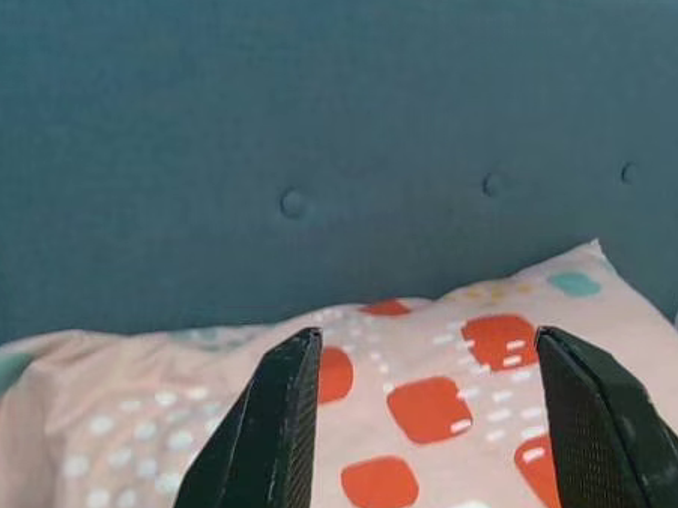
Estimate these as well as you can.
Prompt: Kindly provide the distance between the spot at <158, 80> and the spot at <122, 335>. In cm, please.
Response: 19

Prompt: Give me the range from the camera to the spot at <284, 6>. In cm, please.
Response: 46

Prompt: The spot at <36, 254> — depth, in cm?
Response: 44

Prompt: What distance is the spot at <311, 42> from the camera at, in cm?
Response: 48

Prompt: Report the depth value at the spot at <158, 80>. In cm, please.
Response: 44

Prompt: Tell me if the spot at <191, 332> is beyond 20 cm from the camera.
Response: yes

